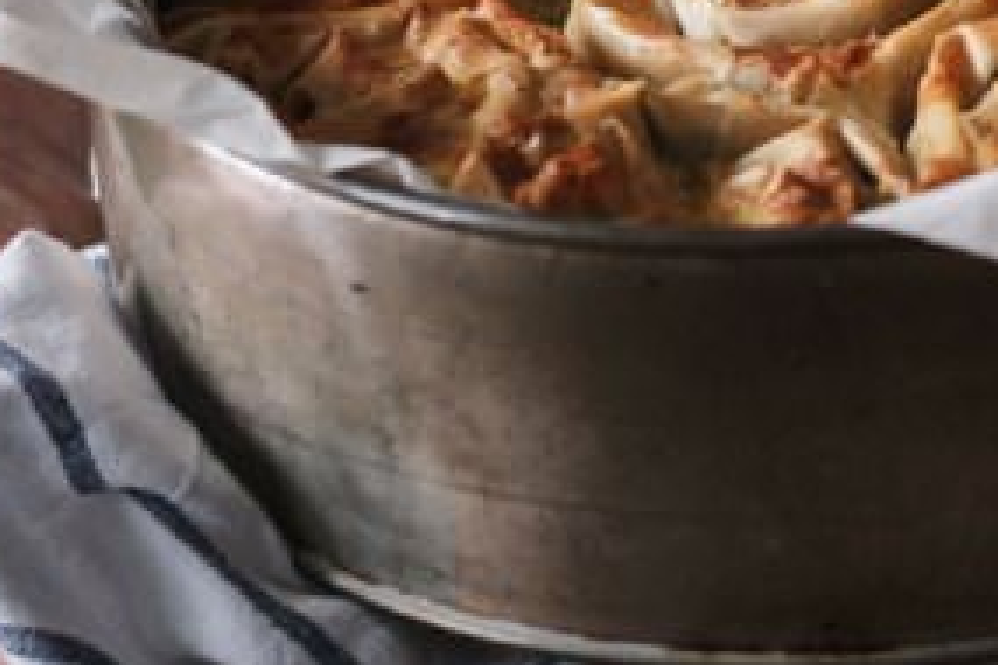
The camera is separated from the filo pastry swirl at (453, 99) by 69 cm.
From the round metal cake pan at (828, 369) to the filo pastry swirl at (453, 99) it is 11 cm.
The depth at the white kitchen towel at (204, 593) is 66 cm.
